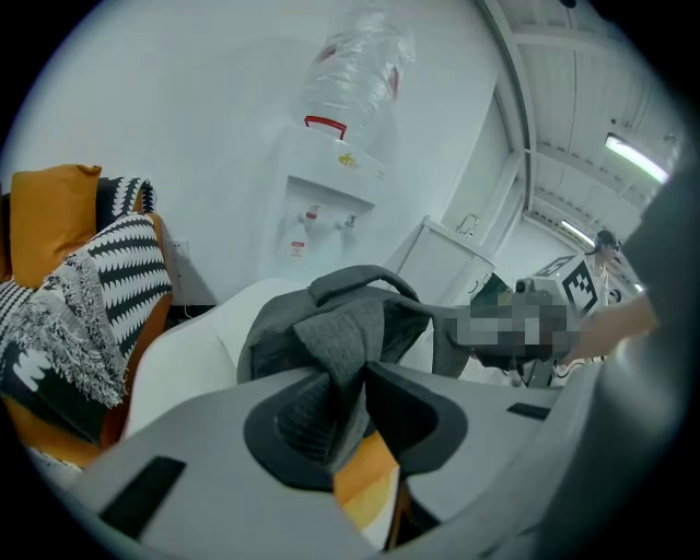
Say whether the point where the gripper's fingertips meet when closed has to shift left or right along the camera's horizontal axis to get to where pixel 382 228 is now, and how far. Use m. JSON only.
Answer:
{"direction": "right", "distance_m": 0.191}

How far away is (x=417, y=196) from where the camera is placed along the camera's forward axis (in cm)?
91.0

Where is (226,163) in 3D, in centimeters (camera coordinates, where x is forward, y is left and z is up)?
(41.1, 40.1, 37.2)

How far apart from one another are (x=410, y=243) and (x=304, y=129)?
41.32 inches

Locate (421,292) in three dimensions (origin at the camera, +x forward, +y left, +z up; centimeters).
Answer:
(111.8, -52.9, -12.5)

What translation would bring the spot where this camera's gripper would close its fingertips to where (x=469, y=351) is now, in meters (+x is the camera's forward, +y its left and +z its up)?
(0.046, -0.134, -0.036)

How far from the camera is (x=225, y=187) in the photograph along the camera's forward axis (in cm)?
45.3

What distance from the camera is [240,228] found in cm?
55.7

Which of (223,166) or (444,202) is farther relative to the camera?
(444,202)

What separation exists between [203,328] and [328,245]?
36.0 centimetres

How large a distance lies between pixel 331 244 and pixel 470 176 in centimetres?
184.3

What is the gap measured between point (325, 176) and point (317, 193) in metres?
0.04

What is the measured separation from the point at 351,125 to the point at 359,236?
0.49 m

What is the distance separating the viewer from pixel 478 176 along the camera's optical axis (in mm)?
1418

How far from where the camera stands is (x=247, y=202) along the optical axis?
52.3cm

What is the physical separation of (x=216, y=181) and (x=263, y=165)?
0.561ft

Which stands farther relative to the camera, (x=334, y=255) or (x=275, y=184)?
(x=334, y=255)

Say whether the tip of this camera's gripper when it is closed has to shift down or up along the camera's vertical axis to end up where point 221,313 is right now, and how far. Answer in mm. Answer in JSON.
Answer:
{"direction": "down", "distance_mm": 23}

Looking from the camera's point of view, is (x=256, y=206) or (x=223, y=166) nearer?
(x=223, y=166)

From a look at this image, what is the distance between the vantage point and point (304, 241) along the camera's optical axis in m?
0.42

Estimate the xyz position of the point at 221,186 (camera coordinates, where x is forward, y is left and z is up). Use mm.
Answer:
(443, 433, 305)

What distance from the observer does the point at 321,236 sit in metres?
0.43

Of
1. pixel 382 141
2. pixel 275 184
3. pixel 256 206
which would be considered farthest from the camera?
pixel 382 141

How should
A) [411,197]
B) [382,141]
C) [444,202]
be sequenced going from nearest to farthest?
[382,141] → [411,197] → [444,202]

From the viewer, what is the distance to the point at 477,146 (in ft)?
3.69

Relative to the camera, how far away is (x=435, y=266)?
1.03 m

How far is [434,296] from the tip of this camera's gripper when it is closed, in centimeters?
110.6
